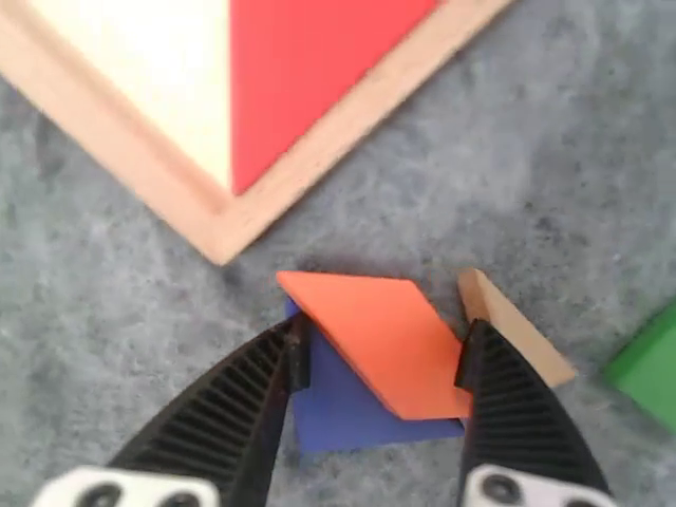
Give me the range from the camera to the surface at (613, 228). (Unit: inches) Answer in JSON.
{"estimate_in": 5}

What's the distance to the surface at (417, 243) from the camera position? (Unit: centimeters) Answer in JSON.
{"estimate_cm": 12}

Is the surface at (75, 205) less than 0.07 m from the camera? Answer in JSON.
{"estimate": false}

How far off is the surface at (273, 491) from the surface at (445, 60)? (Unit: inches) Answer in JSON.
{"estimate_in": 5}

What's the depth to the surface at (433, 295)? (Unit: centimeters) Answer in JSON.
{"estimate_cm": 13}

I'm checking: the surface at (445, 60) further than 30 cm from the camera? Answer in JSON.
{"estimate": false}

